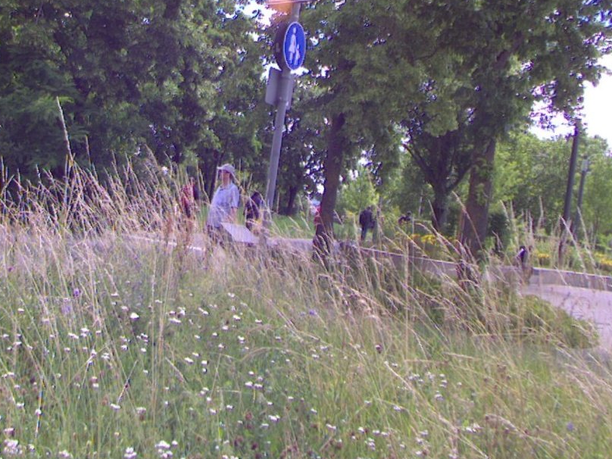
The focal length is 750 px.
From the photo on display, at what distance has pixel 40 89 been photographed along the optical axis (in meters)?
16.8

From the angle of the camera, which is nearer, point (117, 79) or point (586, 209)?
point (117, 79)

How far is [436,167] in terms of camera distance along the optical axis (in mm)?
29560

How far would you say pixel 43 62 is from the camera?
52.3ft

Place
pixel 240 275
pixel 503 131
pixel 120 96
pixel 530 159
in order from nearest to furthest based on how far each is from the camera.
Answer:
pixel 240 275 → pixel 503 131 → pixel 120 96 → pixel 530 159

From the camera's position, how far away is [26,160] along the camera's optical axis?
645 inches

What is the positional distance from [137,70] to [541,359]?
14.4 metres

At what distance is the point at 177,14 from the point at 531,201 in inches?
2604

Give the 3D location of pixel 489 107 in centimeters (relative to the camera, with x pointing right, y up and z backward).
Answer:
(279, 185, -1222)

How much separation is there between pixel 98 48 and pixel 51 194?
147 inches

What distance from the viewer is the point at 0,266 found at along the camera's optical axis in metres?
5.31

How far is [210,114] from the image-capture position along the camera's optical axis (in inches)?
774

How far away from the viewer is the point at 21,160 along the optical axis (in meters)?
15.5

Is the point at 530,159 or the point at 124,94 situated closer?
the point at 124,94

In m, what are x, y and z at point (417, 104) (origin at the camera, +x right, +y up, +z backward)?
(1.92, 2.14, -13.64)

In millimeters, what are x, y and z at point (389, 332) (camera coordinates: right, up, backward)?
(701, -868, -6891)

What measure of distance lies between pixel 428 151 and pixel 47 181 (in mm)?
16576

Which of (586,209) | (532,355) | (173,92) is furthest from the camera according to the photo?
(586,209)

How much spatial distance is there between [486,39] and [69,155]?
9.01 m

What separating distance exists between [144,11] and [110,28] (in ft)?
3.12

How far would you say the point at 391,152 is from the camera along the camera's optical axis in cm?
1818

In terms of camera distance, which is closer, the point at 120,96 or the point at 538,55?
the point at 538,55

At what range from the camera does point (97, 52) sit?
1729 centimetres
